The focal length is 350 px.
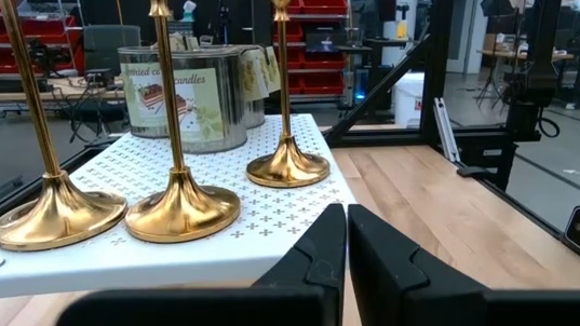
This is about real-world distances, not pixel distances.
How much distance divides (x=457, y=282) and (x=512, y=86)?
89.2 centimetres

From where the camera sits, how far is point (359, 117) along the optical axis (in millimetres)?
749

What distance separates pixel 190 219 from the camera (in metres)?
0.199

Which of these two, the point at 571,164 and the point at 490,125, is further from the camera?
the point at 571,164

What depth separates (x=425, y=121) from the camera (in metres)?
0.764

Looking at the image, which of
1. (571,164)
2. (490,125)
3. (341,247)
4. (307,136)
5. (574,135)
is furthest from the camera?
(574,135)

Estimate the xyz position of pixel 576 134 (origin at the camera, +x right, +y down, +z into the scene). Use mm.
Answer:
(3062, -307, 3493)

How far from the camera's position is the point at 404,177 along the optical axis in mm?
608

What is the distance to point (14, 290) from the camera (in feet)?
0.573

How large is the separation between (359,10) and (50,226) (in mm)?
4315

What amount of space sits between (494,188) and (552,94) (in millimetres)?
352

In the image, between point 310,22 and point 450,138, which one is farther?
point 310,22

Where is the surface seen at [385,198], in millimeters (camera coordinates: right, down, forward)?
(149, 55, 538)

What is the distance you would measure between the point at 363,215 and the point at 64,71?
3.304m

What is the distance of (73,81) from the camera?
2323mm

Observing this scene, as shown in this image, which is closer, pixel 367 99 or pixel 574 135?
pixel 367 99

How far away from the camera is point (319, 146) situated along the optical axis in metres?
0.343

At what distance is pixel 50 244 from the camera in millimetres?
191

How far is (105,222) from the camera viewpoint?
208 millimetres

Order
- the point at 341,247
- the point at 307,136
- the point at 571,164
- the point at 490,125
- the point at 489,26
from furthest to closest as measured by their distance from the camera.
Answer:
the point at 489,26 > the point at 571,164 > the point at 490,125 > the point at 307,136 > the point at 341,247

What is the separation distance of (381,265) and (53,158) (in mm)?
207

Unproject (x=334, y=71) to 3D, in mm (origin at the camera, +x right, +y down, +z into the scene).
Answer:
(470, -958, 3644)

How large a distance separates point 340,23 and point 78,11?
281.6 cm
